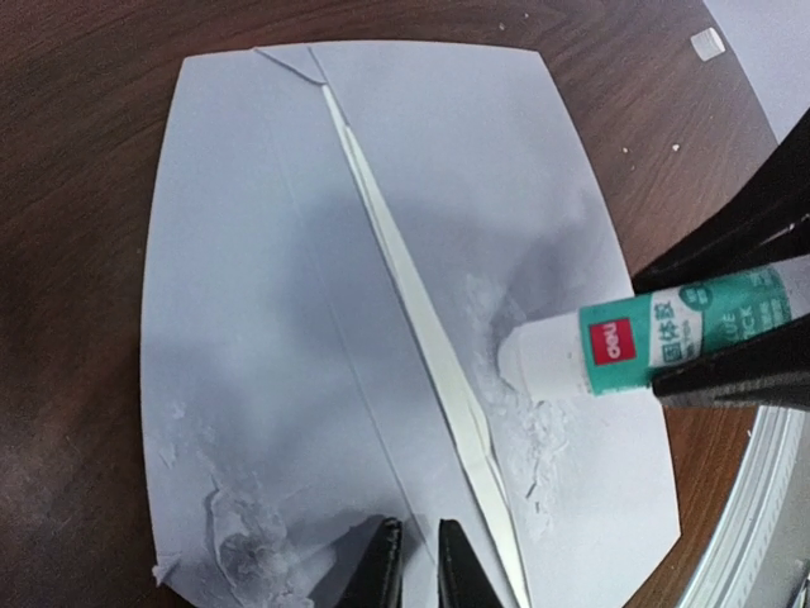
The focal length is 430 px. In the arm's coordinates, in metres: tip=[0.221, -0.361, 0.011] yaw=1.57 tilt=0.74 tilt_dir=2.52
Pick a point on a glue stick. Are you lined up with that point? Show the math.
Glue stick: at (600, 348)
Going straight down, the gripper lands at: (413, 533)
Gap right in the picture ≈ 0.034 m
Gap up in the picture ≈ 0.045 m
Picture right, in the arm's axes = (cos(yaw), sin(yaw)) = (cos(1.57), sin(1.57)) = (0.001, 1.000)
Picture up, in the arm's axes = (-sin(yaw), cos(yaw)) = (-1.000, 0.001)
Move = gap right * picture right + gap up * picture up = 0.034 * (0.001, 1.000) + 0.045 * (-1.000, 0.001) = (-0.045, 0.034) m
New position = tip + move = (0.221, -0.361) + (-0.045, 0.034) = (0.176, -0.327) m
Length of the move = sqrt((-0.045)^2 + 0.034^2) = 0.056 m
Lined up (within 0.02 m)? 0.056 >= 0.02, so no
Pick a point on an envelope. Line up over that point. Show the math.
Envelope: at (296, 430)
Going straight down, the gripper lands at: (413, 533)
Gap right in the picture ≈ -0.028 m
Gap up in the picture ≈ 0.027 m
Picture right, in the arm's axes = (cos(yaw), sin(yaw)) = (cos(1.57), sin(1.57)) = (0.001, 1.000)
Picture up, in the arm's axes = (-sin(yaw), cos(yaw)) = (-1.000, 0.001)
Move = gap right * picture right + gap up * picture up = -0.028 * (0.001, 1.000) + 0.027 * (-1.000, 0.001) = (-0.027, -0.028) m
New position = tip + move = (0.221, -0.361) + (-0.027, -0.028) = (0.194, -0.389) m
Length of the move = sqrt((-0.027)^2 + (-0.028)^2) = 0.039 m
Lined up already (within 0.02 m)? 0.039 >= 0.02, so no
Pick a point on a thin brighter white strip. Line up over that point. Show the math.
Thin brighter white strip: at (465, 417)
Going straight down, the gripper lands at: (413, 533)
Gap right in the picture ≈ 0.015 m
Gap up in the picture ≈ 0.029 m
Picture right, in the arm's axes = (cos(yaw), sin(yaw)) = (cos(1.57), sin(1.57)) = (0.001, 1.000)
Picture up, in the arm's axes = (-sin(yaw), cos(yaw)) = (-1.000, 0.001)
Move = gap right * picture right + gap up * picture up = 0.015 * (0.001, 1.000) + 0.029 * (-1.000, 0.001) = (-0.029, 0.015) m
New position = tip + move = (0.221, -0.361) + (-0.029, 0.015) = (0.192, -0.346) m
Length of the move = sqrt((-0.029)^2 + 0.015^2) = 0.033 m
Lined up already (within 0.02 m)? 0.033 >= 0.02, so no
